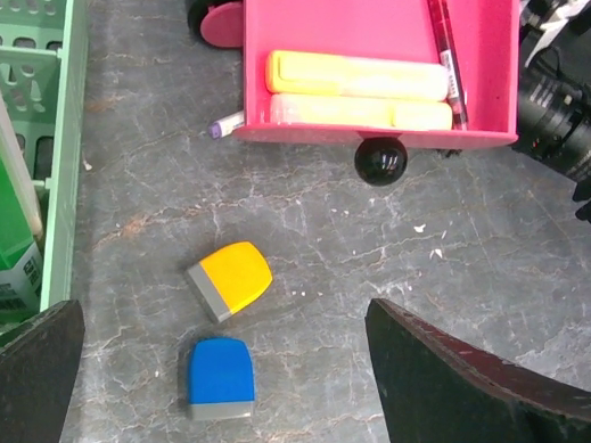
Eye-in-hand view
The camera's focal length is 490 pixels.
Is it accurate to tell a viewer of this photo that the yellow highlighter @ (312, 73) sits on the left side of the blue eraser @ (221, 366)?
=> No
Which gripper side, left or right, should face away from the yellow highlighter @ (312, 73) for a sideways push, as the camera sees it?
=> Left
